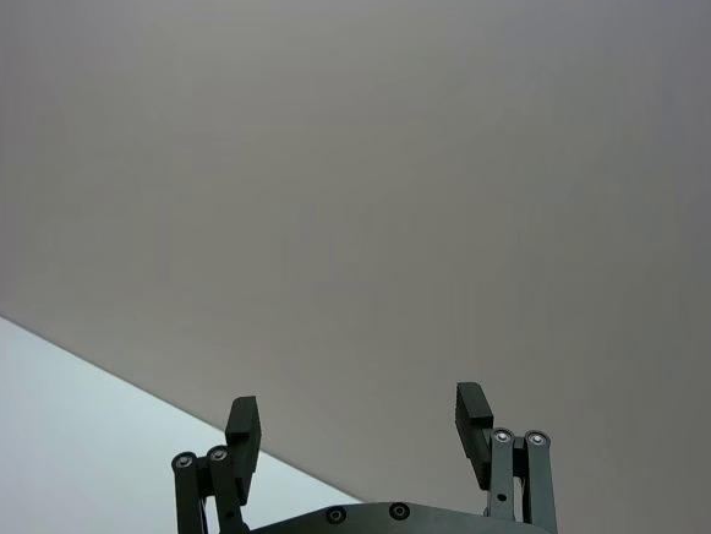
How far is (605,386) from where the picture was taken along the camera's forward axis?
0.340 metres

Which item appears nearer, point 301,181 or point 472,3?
point 472,3

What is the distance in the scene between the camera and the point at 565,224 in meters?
0.341

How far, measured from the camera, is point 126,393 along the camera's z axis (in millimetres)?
542

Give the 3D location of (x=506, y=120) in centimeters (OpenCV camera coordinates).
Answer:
(11.0, -10.7, 35.4)

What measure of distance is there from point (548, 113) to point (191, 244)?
0.368 meters

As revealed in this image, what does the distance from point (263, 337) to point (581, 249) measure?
299 mm

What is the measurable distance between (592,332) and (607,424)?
0.216ft

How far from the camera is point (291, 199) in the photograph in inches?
17.67

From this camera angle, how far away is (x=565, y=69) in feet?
1.089

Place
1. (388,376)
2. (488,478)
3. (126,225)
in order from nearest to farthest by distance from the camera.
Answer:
1. (488,478)
2. (388,376)
3. (126,225)

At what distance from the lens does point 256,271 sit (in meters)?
0.477

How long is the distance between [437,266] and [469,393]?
9.33 inches

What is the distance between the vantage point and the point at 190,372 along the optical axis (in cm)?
53.4

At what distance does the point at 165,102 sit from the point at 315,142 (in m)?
0.198

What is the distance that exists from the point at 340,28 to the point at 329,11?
1.9 cm

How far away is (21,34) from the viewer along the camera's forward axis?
621mm

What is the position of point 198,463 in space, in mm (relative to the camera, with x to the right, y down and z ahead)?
(-45, 56, 136)

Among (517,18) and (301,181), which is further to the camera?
(301,181)

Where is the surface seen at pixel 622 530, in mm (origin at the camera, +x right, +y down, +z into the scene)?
(188, 186, 343)

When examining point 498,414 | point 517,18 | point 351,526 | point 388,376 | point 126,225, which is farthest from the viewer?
point 126,225

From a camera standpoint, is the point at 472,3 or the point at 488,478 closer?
the point at 488,478

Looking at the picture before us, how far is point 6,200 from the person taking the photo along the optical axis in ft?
2.222
